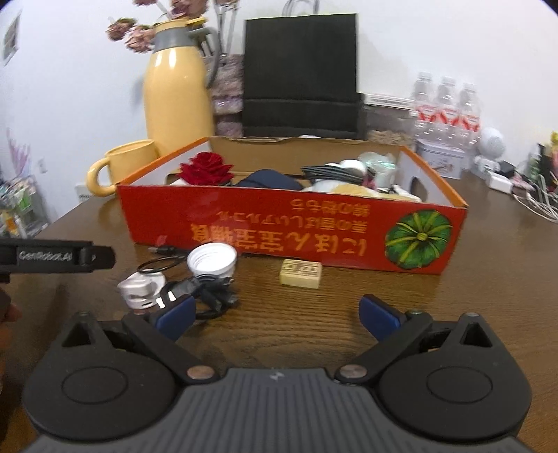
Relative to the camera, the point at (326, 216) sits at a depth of 0.197m.
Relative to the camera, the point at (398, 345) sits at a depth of 0.066m.
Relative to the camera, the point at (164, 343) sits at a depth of 0.067m.
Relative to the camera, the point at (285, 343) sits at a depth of 0.160m.
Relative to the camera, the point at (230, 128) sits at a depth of 0.574m.
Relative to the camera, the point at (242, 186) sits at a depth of 0.275m.
